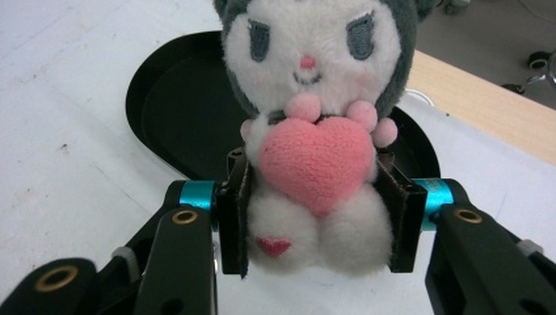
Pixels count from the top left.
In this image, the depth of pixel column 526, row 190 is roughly 10 inches.
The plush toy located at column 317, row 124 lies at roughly 3 inches from the camera.
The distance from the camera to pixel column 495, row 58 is 46 inches.
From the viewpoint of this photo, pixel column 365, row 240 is 3 inches away.
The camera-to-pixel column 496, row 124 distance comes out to 12 inches.
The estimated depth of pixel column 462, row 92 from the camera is 12 inches.
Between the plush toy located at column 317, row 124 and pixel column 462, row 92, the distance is 12 inches.
